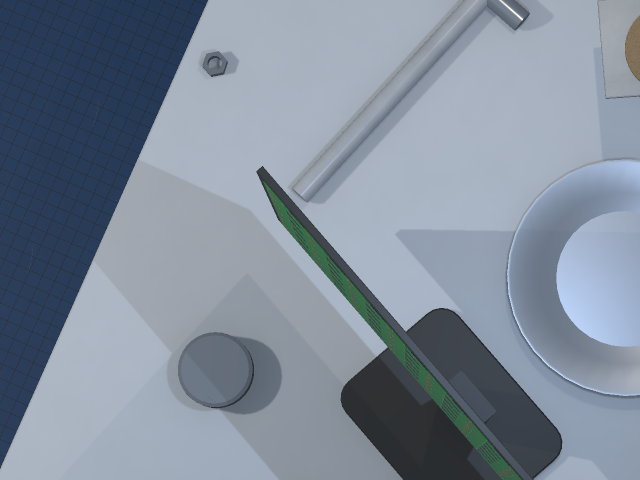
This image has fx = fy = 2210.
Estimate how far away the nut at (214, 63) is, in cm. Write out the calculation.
Physical size ≈ 2.9 cm
Opposite edges: (206, 54), (223, 72)
Size in pixels = sqrt((223 - 206)^2 + (72 - 54)^2) = 25 px
Depth = focal length * physical size / size in pixels = 2210 * 2.9 / 25 = 256.4 cm
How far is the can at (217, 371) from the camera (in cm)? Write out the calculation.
Physical size ≈ 8.6 cm
Opposite edges: (189, 343), (242, 397)
Size in pixels = sqrt((242 - 189)^2 + (397 - 343)^2) = 76 px
Depth = focal length * physical size / size in pixels = 2210 * 8.6 / 76 = 250.1 cm
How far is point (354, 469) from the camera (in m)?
2.519
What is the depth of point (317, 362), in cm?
253.5
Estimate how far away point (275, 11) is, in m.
2.586
